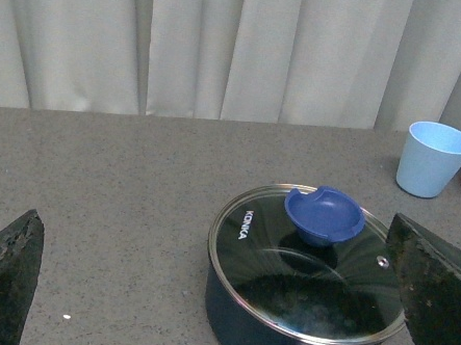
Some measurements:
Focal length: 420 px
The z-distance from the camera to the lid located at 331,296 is 31.5 cm.
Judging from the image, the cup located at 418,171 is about 10.5 cm long.
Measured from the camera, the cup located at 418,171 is 54.7 cm away.
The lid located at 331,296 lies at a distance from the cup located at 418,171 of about 32.1 cm.
